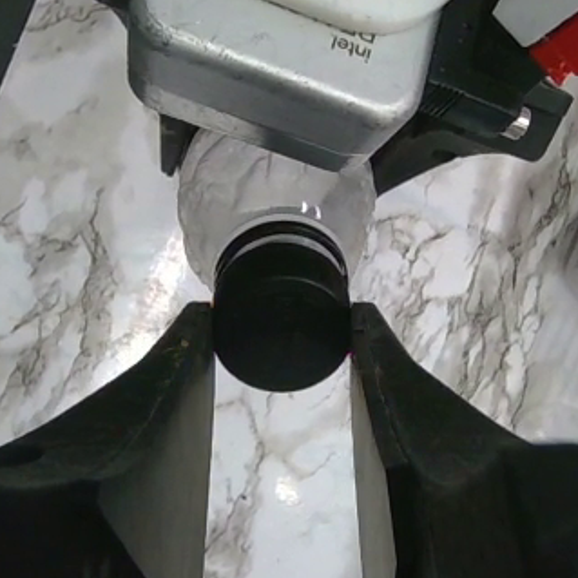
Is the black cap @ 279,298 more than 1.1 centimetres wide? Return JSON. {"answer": true}
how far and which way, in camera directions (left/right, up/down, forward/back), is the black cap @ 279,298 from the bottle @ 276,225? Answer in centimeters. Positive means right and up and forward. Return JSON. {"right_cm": 0.2, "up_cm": -1.4, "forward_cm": -1.8}
